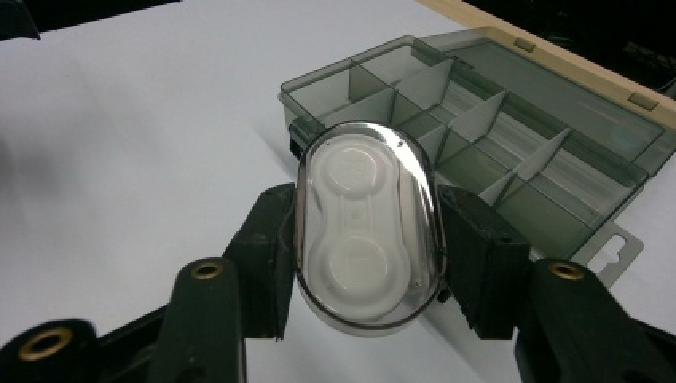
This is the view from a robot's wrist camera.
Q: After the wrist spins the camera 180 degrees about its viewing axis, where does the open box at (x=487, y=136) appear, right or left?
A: left
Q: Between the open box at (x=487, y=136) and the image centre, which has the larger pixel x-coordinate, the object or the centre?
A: the object
